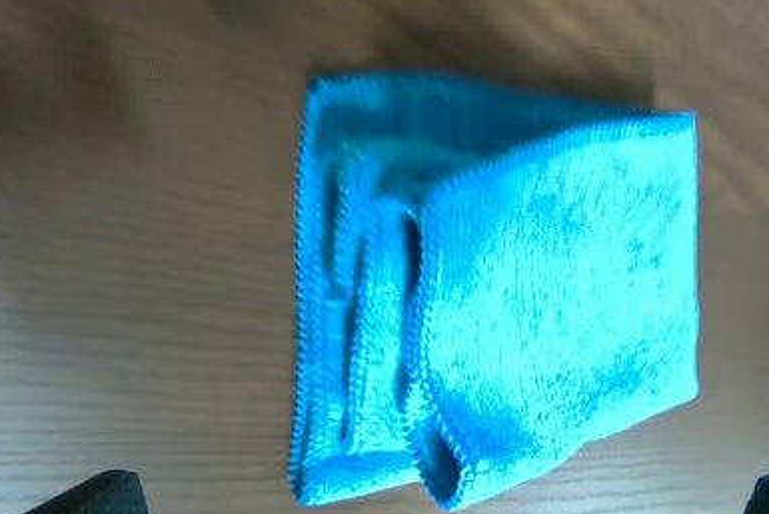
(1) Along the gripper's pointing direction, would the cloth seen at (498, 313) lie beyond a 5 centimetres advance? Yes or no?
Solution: yes
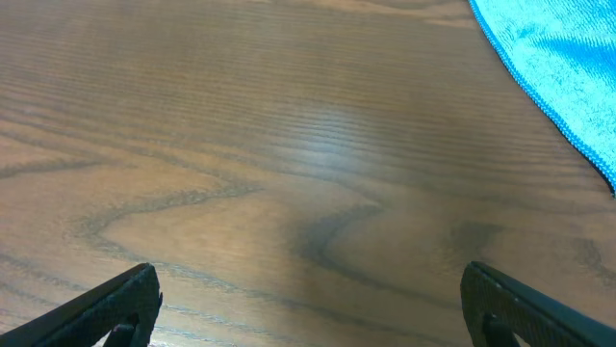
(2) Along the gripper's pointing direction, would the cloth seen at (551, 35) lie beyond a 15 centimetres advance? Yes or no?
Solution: yes
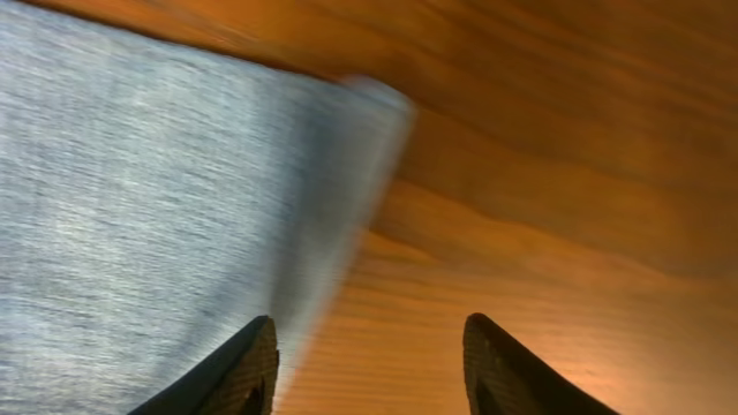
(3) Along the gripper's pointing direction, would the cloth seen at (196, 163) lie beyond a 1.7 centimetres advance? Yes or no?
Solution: yes
